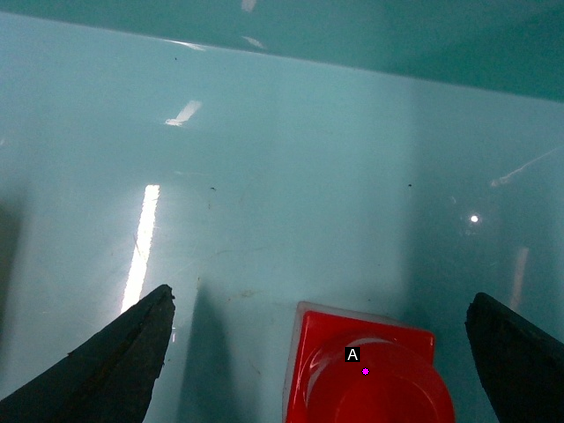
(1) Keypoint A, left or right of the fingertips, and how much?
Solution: right: 0.6 cm
